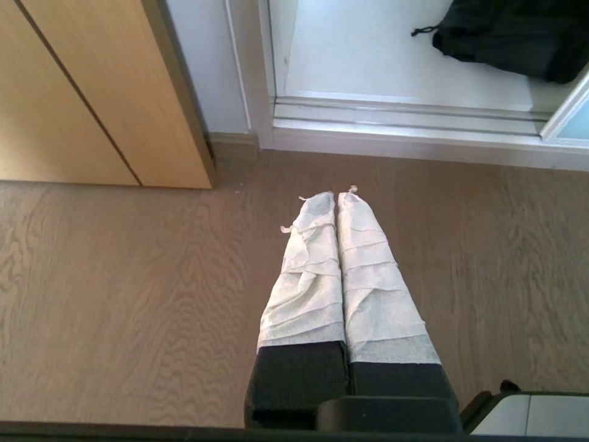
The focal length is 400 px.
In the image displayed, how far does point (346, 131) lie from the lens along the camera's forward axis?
884mm

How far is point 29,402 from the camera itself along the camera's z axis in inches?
27.21

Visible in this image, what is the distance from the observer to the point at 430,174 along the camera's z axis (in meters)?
0.910

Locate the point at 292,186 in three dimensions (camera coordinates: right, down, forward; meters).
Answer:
(-0.005, -0.076, 0.894)

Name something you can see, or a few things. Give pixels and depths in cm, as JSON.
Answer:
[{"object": "wood floor", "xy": [84, 294], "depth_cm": 77.8}]

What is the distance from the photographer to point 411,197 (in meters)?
0.881

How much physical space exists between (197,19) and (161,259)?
449 mm

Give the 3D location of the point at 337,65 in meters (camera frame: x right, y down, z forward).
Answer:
(0.104, -0.375, 0.969)

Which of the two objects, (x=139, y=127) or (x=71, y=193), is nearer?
(x=139, y=127)

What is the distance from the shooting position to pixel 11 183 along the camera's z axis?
89.3 cm

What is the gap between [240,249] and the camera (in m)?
0.822

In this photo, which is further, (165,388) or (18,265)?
(18,265)

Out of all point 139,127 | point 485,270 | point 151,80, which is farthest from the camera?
point 485,270

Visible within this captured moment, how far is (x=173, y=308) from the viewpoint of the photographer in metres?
0.764

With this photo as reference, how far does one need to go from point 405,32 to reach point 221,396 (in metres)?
0.943

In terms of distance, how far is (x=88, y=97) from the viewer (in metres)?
0.619

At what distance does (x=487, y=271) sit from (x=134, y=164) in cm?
73.3

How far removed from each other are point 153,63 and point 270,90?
11.75 inches
